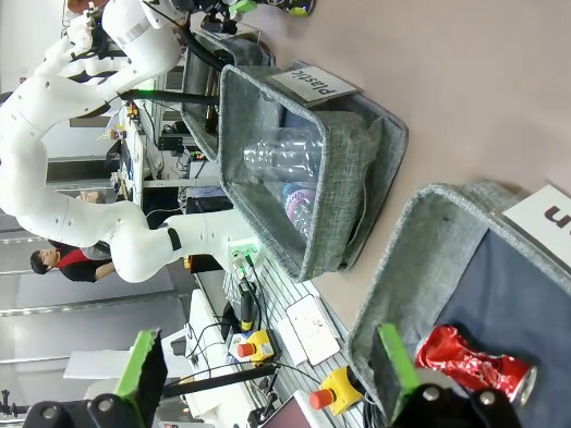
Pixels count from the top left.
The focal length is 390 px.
Checking the red can near (473, 363) against point (570, 185), the one with less depth is point (570, 185).
The depth of point (235, 293) exceeds that of point (386, 241) by 71 centimeters.
Checking point (553, 224) against point (230, 377), the one with less depth is point (553, 224).
The photo places point (9, 386) at a depth of 232 centimeters.
Point (240, 41) appears at a camera distance of 66 centimeters.
The vector from point (235, 293) to the red can near (473, 363) has a length of 93 centimeters.
The Euclidean distance from point (386, 241) to point (9, 386) measures 320 centimeters.
